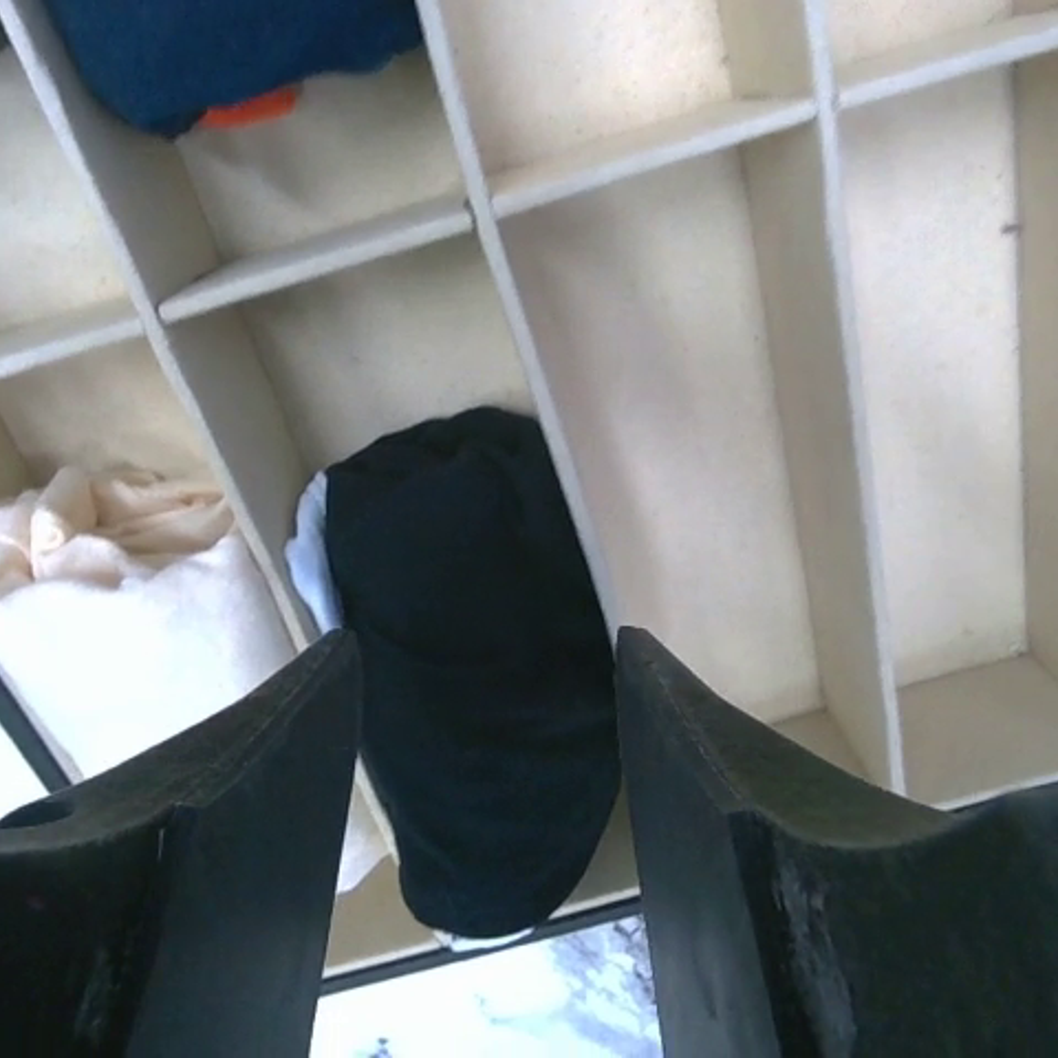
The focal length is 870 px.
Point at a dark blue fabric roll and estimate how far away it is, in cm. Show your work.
Location: (159, 60)
Endpoints: (78, 68), (380, 68)
Size in the image = 380 - 78 = 302 px
Real size ~ 4.7 cm
Depth = focal length * real size / size in the image = 870 * 4.7 / 302 = 13.5 cm
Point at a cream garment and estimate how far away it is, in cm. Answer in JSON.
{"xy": [122, 607], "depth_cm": 16.0}
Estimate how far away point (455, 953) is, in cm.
21.7
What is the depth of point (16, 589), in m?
0.164
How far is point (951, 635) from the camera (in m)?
0.240
